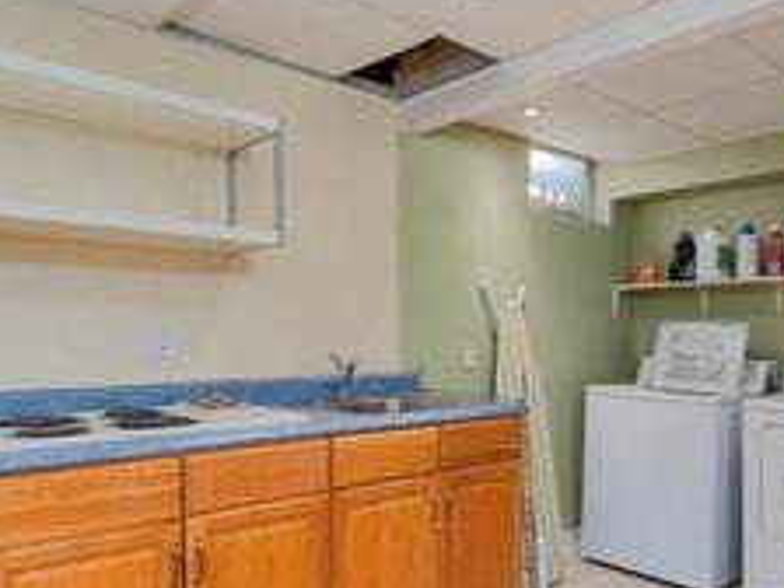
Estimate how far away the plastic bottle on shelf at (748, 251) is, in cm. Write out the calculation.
Opposite edges: (747, 222), (746, 279)
Physical size: about 29.7 cm
Apparent size = sqrt((747 - 746)^2 + (279 - 222)^2) = 57 px
Focal length: about 720 px
Depth = focal length * physical size / apparent size = 720 * 29.7 / 57 = 375.2 cm
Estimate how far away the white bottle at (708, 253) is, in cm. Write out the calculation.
Opposite edges: (709, 225), (708, 281)
Physical size: about 30.2 cm
Apparent size = sqrt((709 - 708)^2 + (281 - 225)^2) = 56 px
Depth = focal length * physical size / apparent size = 720 * 30.2 / 56 = 388.3 cm
